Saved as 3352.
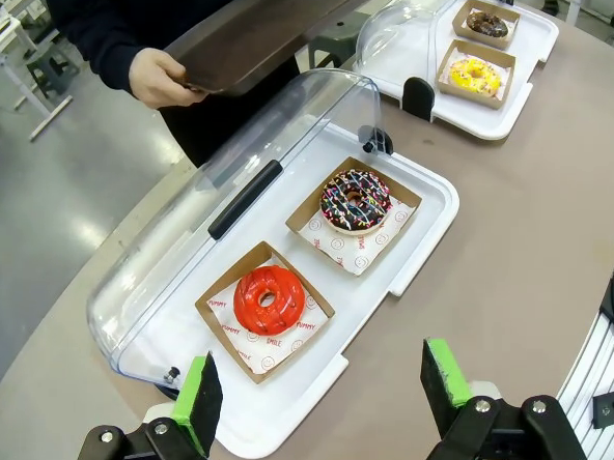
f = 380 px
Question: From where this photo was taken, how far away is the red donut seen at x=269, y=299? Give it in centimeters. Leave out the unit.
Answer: 47.1

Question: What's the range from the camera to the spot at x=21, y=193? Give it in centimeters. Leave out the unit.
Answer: 217.0

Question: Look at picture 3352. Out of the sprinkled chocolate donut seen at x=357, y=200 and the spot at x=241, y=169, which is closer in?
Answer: spot at x=241, y=169

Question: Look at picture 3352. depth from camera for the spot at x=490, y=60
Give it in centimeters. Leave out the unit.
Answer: 61.4

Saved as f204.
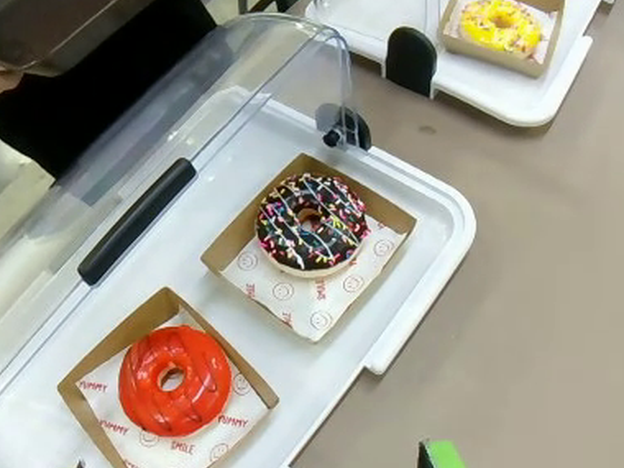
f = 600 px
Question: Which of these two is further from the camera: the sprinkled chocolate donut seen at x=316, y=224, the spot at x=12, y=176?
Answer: spot at x=12, y=176

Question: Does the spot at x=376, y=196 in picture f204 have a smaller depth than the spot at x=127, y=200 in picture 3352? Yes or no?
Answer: Yes.

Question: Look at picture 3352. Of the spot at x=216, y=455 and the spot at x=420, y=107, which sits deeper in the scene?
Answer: spot at x=420, y=107

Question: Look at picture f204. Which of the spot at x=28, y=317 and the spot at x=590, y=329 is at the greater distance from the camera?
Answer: spot at x=590, y=329

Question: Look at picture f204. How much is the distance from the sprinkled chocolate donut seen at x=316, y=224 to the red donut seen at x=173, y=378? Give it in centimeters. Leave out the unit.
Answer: 17.5

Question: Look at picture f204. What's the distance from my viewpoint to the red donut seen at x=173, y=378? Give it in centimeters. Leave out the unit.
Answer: 45.6

